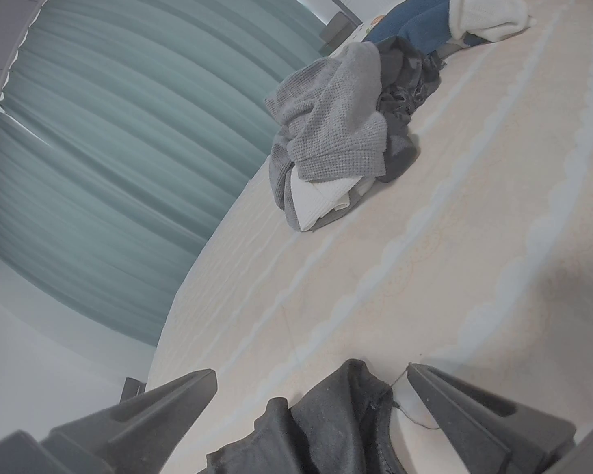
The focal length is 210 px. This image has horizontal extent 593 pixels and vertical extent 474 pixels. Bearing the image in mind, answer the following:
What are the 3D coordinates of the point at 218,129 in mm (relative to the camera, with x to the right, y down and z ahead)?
(-495, -691, 1245)

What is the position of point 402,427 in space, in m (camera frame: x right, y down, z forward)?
(0.053, 0.093, 0.072)

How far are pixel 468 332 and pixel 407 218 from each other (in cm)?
9.4

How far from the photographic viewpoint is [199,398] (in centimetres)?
6.7

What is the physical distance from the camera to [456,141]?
0.146 meters

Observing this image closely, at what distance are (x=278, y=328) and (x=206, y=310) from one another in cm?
33.2

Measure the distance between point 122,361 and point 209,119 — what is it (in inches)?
95.73

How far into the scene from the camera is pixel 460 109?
16.0 cm

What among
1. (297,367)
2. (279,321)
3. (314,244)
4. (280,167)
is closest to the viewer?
(297,367)

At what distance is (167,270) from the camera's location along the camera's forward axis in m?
1.615

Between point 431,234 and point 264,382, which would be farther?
point 264,382

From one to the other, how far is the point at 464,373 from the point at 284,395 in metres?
0.135

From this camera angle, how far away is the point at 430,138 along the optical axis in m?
0.175

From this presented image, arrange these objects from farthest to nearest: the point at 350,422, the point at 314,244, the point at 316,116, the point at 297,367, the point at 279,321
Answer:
the point at 314,244, the point at 279,321, the point at 316,116, the point at 297,367, the point at 350,422

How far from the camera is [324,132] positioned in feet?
0.582

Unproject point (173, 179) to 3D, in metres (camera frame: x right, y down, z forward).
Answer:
(-0.840, -0.406, 1.327)

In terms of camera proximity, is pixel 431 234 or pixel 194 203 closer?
pixel 431 234

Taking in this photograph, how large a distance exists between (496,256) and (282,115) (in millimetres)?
247

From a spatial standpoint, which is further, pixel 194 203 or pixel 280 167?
pixel 194 203

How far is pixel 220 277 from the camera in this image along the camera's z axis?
0.499m

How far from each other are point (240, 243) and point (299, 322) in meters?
0.359

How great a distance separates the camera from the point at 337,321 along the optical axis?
0.148m

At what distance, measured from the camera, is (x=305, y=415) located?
100mm
